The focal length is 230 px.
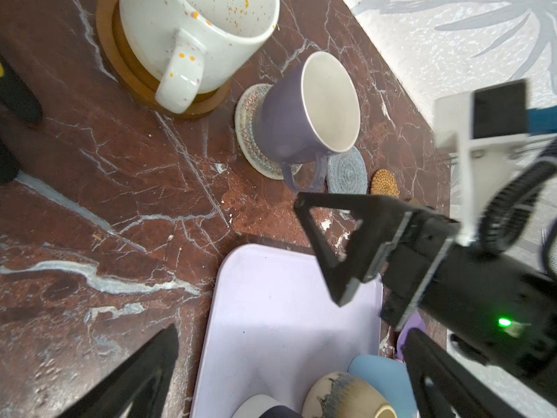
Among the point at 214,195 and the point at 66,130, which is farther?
the point at 214,195

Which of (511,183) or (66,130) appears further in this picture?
(66,130)

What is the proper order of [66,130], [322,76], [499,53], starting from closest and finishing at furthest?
1. [66,130]
2. [322,76]
3. [499,53]

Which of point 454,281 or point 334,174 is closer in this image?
point 454,281

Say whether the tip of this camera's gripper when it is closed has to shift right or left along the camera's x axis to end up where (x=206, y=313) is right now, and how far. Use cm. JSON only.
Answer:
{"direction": "left", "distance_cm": 7.2}

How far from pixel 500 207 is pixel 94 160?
0.268 metres

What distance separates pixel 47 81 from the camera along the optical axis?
0.171 m

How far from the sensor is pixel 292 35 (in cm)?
32.2

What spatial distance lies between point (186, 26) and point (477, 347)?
0.240 meters

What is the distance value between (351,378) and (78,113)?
1.171ft

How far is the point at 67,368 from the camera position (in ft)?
0.552

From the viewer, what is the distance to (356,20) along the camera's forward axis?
0.427 m

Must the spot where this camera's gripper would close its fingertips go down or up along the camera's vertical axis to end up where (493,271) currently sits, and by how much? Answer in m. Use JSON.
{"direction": "up", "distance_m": 0.018}

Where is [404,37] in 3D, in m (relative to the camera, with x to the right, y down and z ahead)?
(0.267, -0.338, 0.481)

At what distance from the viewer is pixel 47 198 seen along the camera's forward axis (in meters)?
0.168

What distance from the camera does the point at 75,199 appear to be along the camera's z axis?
0.176 meters

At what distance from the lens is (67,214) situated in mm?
173

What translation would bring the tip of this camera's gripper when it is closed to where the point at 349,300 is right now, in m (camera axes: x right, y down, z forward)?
(0.039, 0.001, 0.045)

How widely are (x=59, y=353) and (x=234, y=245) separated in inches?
5.63

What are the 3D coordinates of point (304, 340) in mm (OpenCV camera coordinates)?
(33, 157, 298)

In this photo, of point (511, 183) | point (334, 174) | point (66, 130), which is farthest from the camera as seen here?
point (334, 174)

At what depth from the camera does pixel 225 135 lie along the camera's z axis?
251 millimetres

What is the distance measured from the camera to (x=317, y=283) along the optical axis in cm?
31.9

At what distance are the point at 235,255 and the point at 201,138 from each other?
114mm

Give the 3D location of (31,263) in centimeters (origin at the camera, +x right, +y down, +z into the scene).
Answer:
(-16.1, 3.3, 16.1)

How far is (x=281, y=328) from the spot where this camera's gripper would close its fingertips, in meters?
0.200

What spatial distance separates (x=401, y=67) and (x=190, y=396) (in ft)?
2.239
